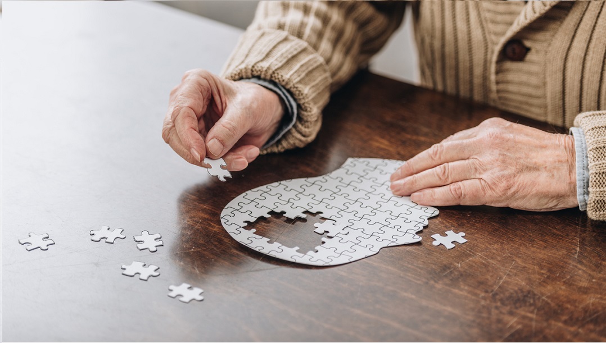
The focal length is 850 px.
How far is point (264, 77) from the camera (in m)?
0.86
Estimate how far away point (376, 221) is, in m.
0.75
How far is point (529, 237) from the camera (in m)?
0.74
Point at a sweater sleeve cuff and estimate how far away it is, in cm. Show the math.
Location: (286, 74)
Endpoints: (253, 30), (319, 129)
Apparent size = sqrt((319 - 253)^2 + (129 - 30)^2) = 119 px
Physical size ≈ 12.4 cm
Depth = focal length * physical size / apparent size = 850 * 12.4 / 119 = 88.6 cm
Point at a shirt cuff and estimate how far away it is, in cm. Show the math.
Location: (581, 168)
Endpoints: (579, 127), (584, 210)
Apparent size = sqrt((584 - 579)^2 + (210 - 127)^2) = 83 px
Physical size ≈ 7.3 cm
Depth = focal length * physical size / apparent size = 850 * 7.3 / 83 = 74.8 cm
